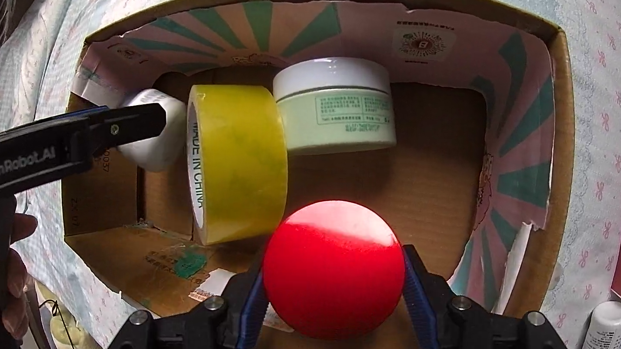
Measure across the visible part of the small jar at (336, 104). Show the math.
Real size ≈ 5.7 cm
Endpoints: (279, 111), (391, 99)
Apparent size = √((391 - 279)² + (111 - 99)²) = 113 px
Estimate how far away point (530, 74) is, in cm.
9.2
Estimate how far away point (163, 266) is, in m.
0.148
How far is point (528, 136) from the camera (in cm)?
9.7
